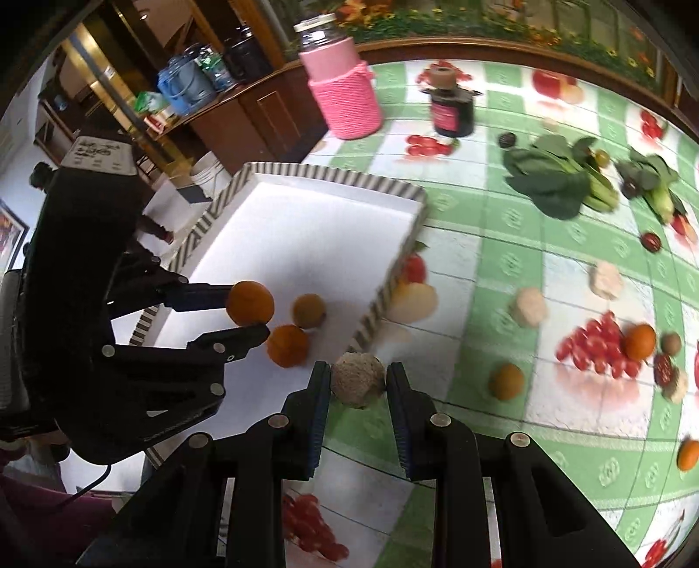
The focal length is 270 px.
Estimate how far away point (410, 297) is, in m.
0.206
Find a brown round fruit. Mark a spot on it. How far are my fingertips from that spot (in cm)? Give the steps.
Where the fingertips would meet: at (358, 374), depth ≈ 12.9 cm
Brown round fruit: at (309, 306), depth ≈ 20.1 cm
Forward = object depth - fingertip depth = 20.1 - 12.9 = 7.2 cm
Right of the fingertips ≈ -3.6 cm
Down from the fingertips ≈ -3.2 cm
Distance = √(forward² + right² + down²) = √(7.2² + (-3.6)² + (-3.2)²) = 8.7 cm
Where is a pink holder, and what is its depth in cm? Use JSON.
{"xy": [348, 103], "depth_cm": 26.8}
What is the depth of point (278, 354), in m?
0.185
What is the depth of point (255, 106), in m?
0.958
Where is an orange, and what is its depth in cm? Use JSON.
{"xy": [251, 302], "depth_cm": 16.3}
